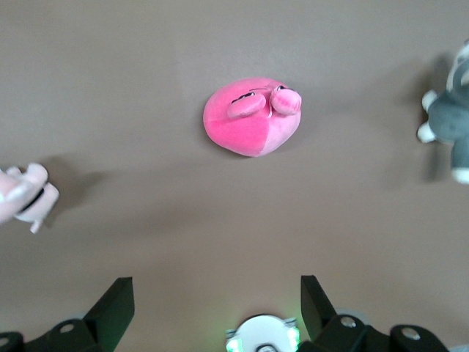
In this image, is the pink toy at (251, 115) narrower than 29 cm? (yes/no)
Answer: Yes
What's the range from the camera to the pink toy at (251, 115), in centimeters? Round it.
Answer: Around 51 cm
